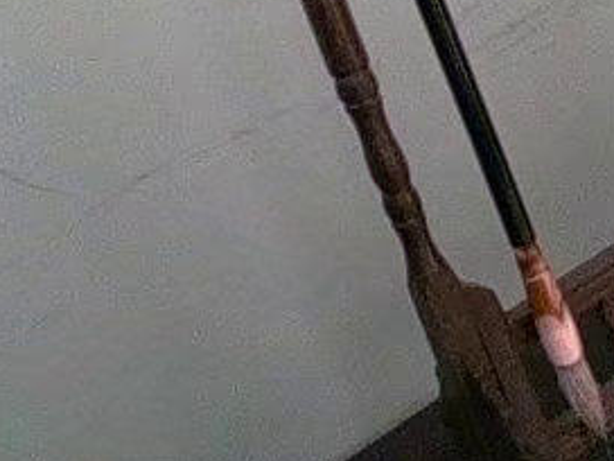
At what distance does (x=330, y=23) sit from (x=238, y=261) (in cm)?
18.7

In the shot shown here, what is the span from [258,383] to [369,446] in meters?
0.072

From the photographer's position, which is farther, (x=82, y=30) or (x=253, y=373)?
(x=253, y=373)

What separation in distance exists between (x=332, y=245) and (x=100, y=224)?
0.112m

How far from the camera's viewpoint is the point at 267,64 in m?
0.405

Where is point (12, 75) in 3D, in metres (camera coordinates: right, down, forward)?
(-0.124, -0.065, 0.374)

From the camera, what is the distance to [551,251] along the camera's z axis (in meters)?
0.480

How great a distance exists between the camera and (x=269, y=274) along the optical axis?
1.429 feet

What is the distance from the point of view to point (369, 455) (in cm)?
43.2

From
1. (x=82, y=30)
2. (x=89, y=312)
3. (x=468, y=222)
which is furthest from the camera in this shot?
(x=468, y=222)

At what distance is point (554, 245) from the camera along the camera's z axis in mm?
479

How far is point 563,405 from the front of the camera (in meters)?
0.310

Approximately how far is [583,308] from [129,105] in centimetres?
20.9

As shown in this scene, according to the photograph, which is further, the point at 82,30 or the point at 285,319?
the point at 285,319

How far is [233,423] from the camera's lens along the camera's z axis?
45.2cm

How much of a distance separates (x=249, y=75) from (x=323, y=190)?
0.222 feet

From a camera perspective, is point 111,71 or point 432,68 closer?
point 111,71

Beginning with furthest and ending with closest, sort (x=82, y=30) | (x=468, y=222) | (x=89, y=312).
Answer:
(x=468, y=222)
(x=89, y=312)
(x=82, y=30)

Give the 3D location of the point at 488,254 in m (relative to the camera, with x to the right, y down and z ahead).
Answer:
(0.095, 0.012, 0.466)

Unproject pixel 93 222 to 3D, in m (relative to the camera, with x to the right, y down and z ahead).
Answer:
(-0.095, -0.004, 0.403)

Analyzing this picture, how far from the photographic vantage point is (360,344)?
0.460 metres

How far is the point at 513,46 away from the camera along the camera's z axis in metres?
0.439

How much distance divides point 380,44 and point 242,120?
7.6cm
